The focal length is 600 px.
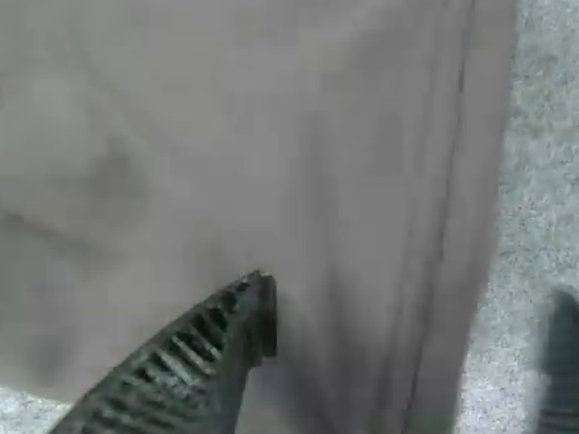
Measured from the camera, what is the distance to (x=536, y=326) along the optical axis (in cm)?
27.0

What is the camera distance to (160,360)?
0.341 feet

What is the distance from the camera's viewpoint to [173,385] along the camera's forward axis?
98mm

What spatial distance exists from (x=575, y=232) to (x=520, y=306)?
0.041 meters

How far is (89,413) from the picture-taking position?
90 mm

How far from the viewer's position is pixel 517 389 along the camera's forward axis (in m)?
0.275

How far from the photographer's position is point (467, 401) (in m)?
0.275

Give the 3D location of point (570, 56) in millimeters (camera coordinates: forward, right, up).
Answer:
(250, 119, 68)

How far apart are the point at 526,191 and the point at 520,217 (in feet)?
0.037

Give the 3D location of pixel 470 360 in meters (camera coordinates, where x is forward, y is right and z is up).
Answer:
(0.272, 0.083, -0.066)

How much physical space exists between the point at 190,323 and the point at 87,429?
3.0 centimetres

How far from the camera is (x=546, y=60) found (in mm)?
250

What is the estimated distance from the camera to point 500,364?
0.273 m

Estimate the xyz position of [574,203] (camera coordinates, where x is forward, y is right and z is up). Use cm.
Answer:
(26.0, 12.5, 0.6)

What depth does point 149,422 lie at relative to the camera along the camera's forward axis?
90 mm
